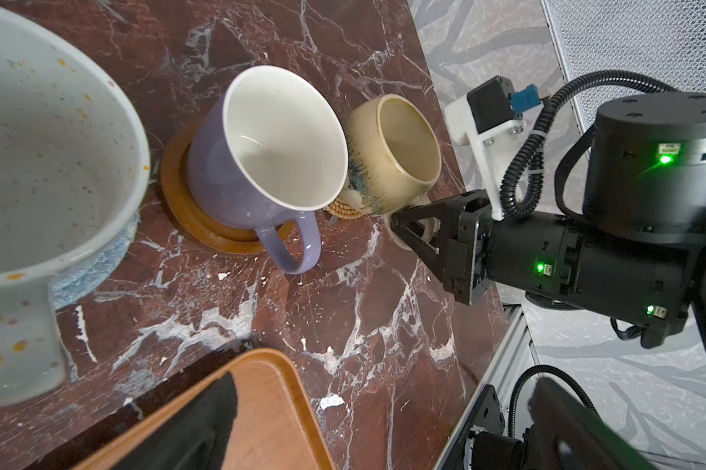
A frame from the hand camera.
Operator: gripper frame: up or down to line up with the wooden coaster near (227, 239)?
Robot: down
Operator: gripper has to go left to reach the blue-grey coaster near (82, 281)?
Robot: Yes
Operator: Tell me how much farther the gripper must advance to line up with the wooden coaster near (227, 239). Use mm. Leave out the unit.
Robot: 142
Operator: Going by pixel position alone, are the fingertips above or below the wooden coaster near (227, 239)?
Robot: Below
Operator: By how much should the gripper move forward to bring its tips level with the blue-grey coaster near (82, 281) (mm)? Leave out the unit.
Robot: 82
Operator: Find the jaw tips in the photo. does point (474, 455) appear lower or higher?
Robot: Lower
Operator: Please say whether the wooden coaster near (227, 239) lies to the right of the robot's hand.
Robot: No
